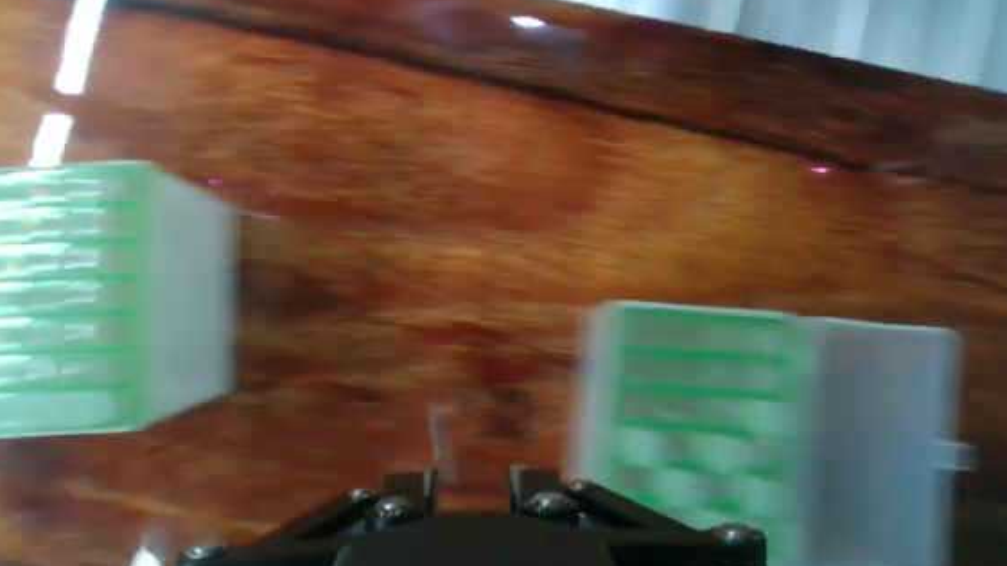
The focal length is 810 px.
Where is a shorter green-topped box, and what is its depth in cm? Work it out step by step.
Location: (72, 327)
Endpoints: (68, 167), (73, 432)
Size in pixels = √((73 − 68)² + (432 − 167)²) = 265 px
Physical size ≈ 12.1 cm
Depth = focal length × physical size ÷ size in pixels = 810 × 12.1 ÷ 265 = 37.0 cm
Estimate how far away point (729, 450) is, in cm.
36.6
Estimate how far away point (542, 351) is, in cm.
50.8
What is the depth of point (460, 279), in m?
0.51
